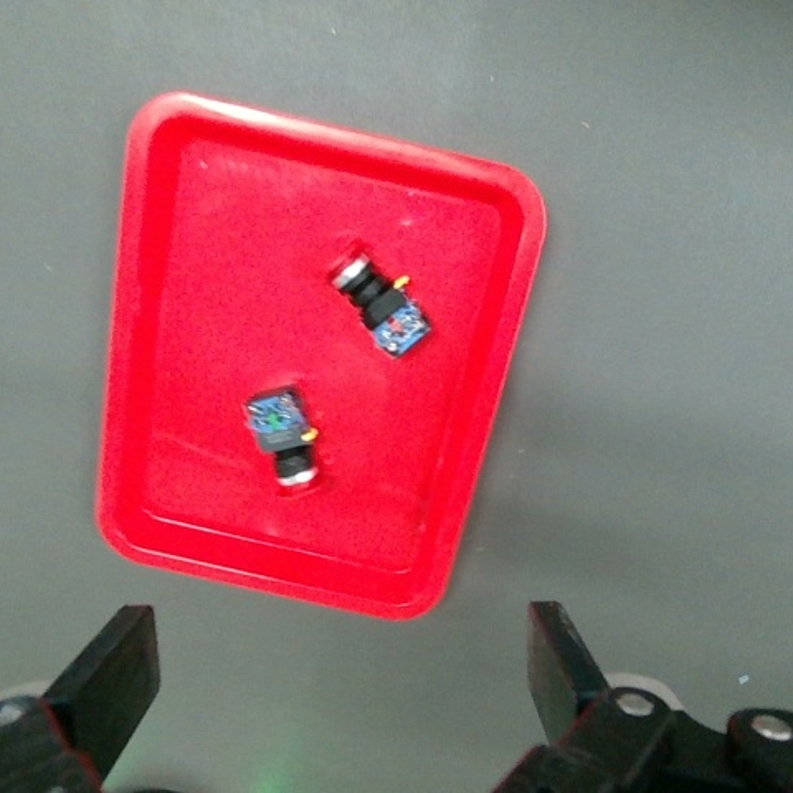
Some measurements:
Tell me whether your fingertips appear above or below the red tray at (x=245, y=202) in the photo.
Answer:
Below.
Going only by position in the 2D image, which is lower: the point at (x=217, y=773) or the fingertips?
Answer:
The point at (x=217, y=773).
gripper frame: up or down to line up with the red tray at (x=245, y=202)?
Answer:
Up.
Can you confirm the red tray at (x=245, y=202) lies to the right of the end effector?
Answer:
No.
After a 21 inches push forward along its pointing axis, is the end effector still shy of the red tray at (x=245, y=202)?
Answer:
No.
